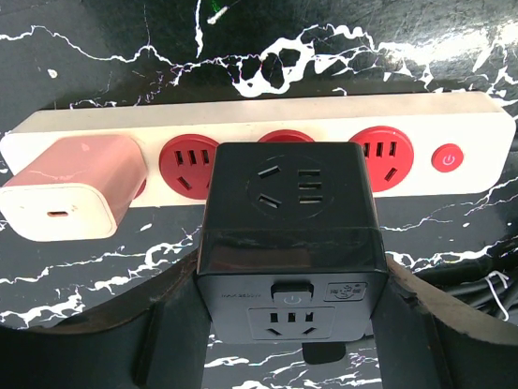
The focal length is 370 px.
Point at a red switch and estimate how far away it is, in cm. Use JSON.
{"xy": [449, 157], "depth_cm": 18.1}
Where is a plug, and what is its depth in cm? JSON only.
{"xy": [74, 193], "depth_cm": 13.7}
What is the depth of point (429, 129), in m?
0.17
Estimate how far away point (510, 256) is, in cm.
26.7
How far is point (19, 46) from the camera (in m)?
0.17
